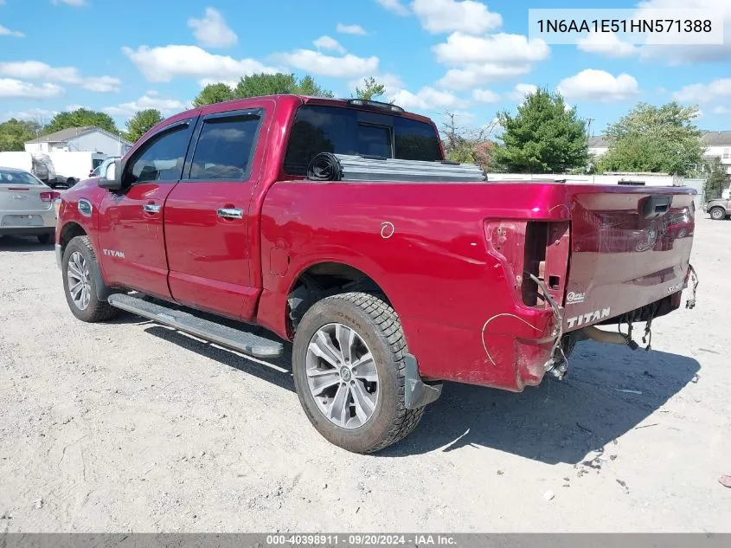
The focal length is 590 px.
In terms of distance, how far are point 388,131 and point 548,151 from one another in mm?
32640

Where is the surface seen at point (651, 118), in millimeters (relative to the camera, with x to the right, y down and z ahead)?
(28458, -15476, 58438)

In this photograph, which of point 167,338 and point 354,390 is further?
point 167,338

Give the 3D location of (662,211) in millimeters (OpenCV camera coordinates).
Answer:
(1706, -358, 3381)

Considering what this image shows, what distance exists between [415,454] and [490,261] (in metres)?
1.44

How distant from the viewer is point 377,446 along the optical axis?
133 inches

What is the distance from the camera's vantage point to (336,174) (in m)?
3.85

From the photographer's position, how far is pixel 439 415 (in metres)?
4.11

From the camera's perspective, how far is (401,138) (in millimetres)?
4977

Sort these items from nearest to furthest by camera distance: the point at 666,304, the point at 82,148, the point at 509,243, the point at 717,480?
the point at 509,243 < the point at 717,480 < the point at 666,304 < the point at 82,148

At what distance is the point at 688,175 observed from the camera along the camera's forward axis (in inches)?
1970

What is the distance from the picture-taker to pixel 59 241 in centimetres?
644

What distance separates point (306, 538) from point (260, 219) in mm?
2004

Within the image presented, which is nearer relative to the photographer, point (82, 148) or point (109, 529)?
point (109, 529)

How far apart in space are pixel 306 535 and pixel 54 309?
539 centimetres

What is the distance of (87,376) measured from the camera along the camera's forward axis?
15.5 ft

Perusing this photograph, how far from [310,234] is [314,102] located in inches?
48.3

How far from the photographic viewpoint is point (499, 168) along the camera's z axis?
37.2 metres

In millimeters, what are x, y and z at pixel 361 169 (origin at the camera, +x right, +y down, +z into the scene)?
(-29, -710, 3990)

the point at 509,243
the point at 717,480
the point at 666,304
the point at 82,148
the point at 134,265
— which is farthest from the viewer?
the point at 82,148

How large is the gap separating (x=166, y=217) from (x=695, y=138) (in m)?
59.8

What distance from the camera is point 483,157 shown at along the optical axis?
1368 inches

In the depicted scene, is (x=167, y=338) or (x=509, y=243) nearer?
(x=509, y=243)
